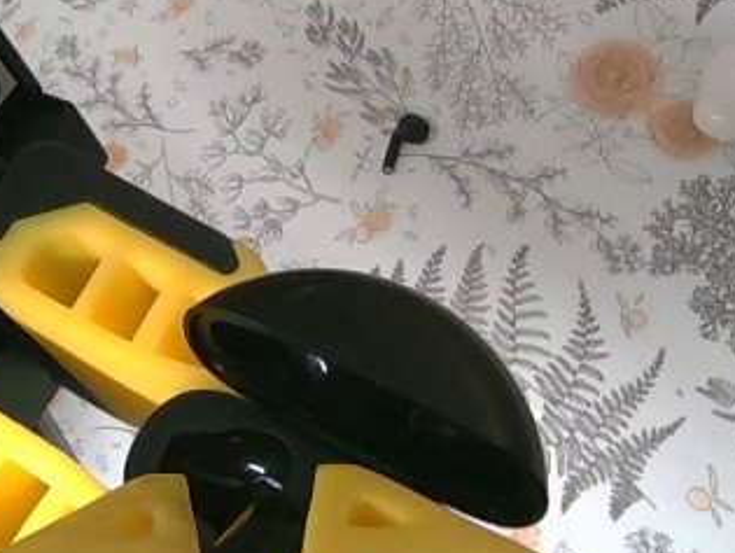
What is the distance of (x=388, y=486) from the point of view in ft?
0.295

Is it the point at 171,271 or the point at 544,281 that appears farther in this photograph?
the point at 544,281

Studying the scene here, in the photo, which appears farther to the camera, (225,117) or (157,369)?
(225,117)

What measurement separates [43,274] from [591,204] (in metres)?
0.334

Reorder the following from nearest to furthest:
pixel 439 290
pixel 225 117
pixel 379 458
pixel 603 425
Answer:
pixel 379 458
pixel 603 425
pixel 439 290
pixel 225 117

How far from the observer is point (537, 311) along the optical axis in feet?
1.383

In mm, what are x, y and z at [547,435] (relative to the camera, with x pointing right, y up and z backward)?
(73, -65, -406)

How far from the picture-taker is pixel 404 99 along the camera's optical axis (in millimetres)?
472

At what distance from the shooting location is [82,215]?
13.1cm

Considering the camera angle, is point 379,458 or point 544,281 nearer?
point 379,458

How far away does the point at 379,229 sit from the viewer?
45.4 cm

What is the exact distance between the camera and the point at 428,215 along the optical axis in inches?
17.68

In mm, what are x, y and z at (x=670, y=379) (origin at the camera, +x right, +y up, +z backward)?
(122, -40, -400)

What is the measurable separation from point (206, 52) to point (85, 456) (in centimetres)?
23.5

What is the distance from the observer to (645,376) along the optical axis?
402 millimetres

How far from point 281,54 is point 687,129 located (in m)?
0.212

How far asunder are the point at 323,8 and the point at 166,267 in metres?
0.402

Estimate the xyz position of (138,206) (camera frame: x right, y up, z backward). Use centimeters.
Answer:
(-3.4, 1.0, -13.3)

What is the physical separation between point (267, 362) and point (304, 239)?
35.2 centimetres

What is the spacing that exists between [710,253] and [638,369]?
59 millimetres

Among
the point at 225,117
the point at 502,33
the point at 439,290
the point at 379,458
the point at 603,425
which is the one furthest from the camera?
the point at 225,117

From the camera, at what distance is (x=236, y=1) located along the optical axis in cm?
52.2

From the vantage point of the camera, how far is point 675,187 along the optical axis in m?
0.422
